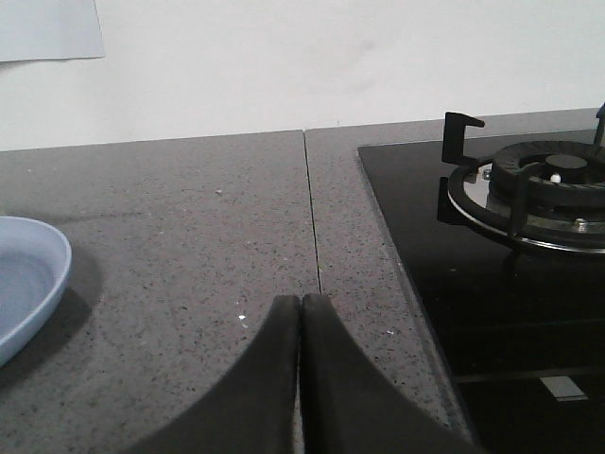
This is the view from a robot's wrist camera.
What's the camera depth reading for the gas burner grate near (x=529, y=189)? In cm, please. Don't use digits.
Thirty-five centimetres.
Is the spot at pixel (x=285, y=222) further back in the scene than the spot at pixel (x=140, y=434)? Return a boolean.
True
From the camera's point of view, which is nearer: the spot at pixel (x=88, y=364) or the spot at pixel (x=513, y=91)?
The spot at pixel (x=88, y=364).
